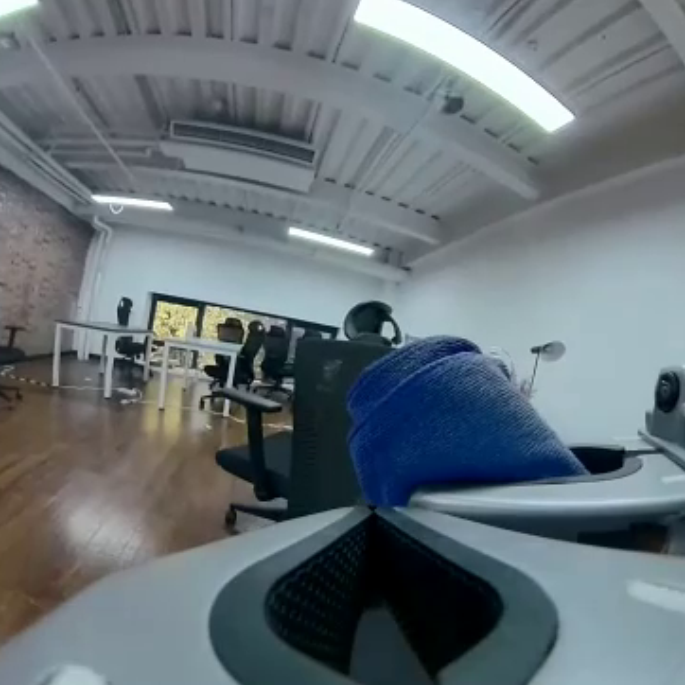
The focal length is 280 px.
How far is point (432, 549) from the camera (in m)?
0.075
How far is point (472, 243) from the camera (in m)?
3.267
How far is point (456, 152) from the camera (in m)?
1.889
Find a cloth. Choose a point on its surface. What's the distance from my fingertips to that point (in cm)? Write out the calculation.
Where the fingertips would meet: at (384, 502), depth ≈ 11.0 cm
Cloth: at (445, 424), depth ≈ 10.6 cm
Forward = object depth − fingertip depth = 10.6 − 11.0 = -0.4 cm
Right of the fingertips ≈ 2.3 cm
Down from the fingertips ≈ -3.3 cm
Distance = √(forward² + right² + down²) = √((-0.4)² + 2.3² + (-3.3)²) = 4.0 cm
